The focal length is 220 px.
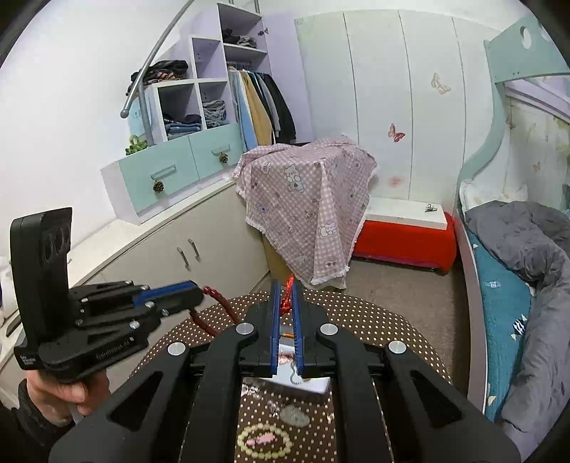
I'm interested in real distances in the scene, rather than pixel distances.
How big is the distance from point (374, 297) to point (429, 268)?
0.510 metres

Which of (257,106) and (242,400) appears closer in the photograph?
(242,400)

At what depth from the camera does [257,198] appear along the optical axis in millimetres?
1161

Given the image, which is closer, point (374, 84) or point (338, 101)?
point (374, 84)

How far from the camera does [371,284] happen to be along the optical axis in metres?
1.318

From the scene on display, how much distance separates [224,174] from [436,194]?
1440mm

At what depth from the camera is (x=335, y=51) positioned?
43.74 inches

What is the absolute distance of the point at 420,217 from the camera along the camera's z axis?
1204 millimetres

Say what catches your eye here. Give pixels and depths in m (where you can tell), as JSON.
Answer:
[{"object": "red bracelet", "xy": [226, 306]}, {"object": "red cord ornament", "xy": [285, 297]}, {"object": "white box", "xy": [303, 383], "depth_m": 0.223}]

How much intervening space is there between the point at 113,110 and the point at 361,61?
155.7 cm

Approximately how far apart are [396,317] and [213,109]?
125.2 centimetres

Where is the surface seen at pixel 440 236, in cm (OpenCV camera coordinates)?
(96.3, 2.5, 110.5)

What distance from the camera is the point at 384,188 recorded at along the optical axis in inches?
58.91

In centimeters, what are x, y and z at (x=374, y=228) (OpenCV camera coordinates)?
(57.7, -2.4, 131.8)

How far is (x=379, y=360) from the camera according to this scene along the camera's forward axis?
2.55 inches

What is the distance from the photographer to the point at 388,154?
1.361 metres

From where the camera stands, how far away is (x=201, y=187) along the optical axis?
40.63 inches

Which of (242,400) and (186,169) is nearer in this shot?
(242,400)
